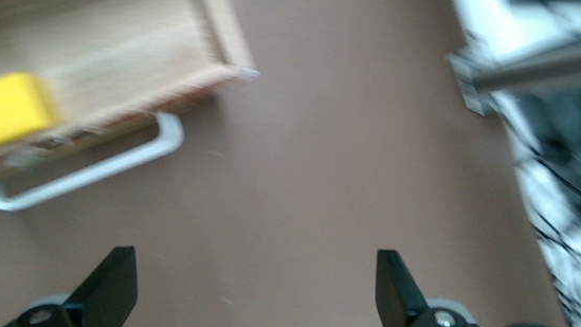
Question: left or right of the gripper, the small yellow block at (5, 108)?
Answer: left

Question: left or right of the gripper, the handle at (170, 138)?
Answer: left

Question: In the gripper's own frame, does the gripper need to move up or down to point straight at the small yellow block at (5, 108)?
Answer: up

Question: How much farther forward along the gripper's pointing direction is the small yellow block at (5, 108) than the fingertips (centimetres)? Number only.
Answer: 16.6

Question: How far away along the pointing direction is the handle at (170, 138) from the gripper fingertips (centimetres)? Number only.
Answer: 21.2

